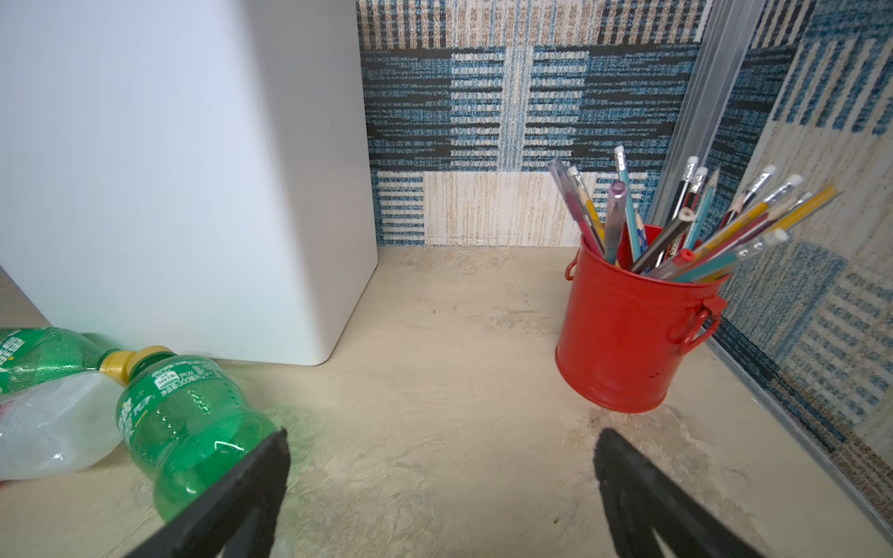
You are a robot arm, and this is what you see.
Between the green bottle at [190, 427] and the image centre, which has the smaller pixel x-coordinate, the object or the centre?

the object

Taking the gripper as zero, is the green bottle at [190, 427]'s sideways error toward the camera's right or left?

left

